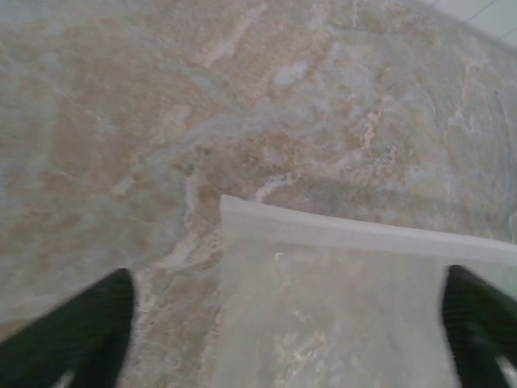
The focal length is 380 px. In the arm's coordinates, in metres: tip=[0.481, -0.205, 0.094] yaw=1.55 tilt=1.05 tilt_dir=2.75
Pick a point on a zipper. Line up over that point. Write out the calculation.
Zipper: pixel (382, 235)
Going straight down, the gripper lands at: (181, 311)
Error right in the picture ≈ 0.121 m
Error up in the picture ≈ 0.050 m
Picture right, in the arm's axes = (cos(yaw), sin(yaw)) = (cos(1.55), sin(1.55)) = (0.021, 1.000)
Picture up, in the arm's axes = (-sin(yaw), cos(yaw)) = (-1.000, 0.021)
Move = error right × picture right + error up × picture up = 0.121 × (0.021, 1.000) + 0.050 × (-1.000, 0.021) = (-0.047, 0.122) m
New position = tip + move = (0.481, -0.205) + (-0.047, 0.122) = (0.434, -0.083) m
Length of the move = √((-0.047)² + 0.122²) = 0.131 m
Lined up before moving (within 0.02 m)? 0.131 ≥ 0.02, so no
